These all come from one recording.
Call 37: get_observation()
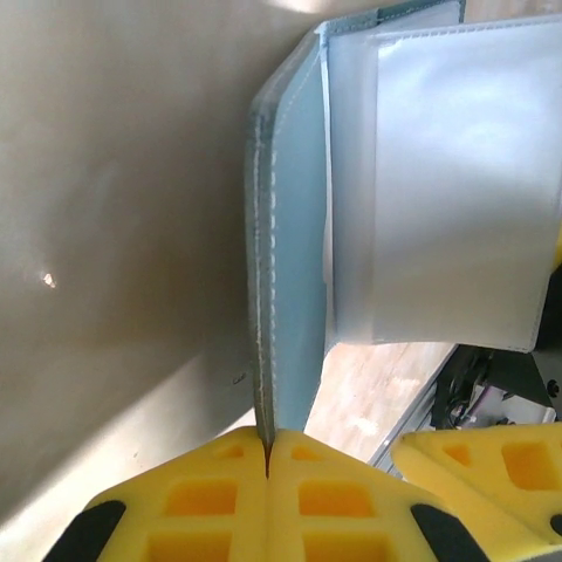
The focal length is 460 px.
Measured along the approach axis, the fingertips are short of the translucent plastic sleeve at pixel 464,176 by 4.7 centimeters.
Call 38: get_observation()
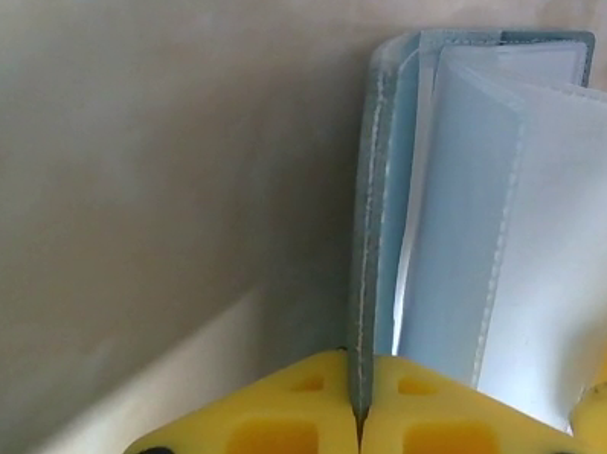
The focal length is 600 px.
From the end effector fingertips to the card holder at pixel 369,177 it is 3.3 centimeters.
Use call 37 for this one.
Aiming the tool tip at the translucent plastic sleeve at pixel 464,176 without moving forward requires 4.9 centimeters to the right and 4.6 centimeters up.
